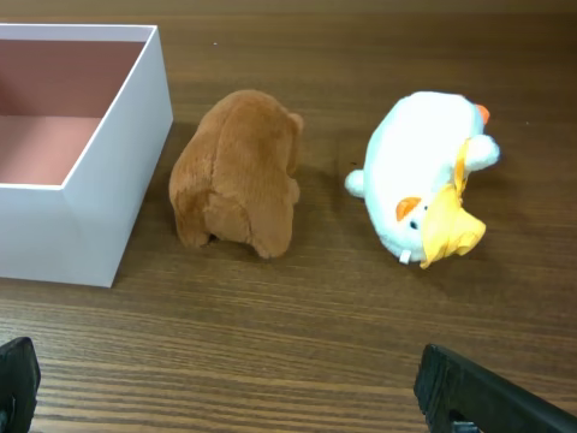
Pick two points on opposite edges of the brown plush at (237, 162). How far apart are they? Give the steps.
Physical span ~ 9.7 cm
Endpoints: (226, 240), (249, 90)
Span in the image = sqrt((249 - 226)**2 + (240 - 90)**2) = 152 px
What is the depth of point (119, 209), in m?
0.257
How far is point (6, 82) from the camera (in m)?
0.367
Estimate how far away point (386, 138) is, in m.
0.264
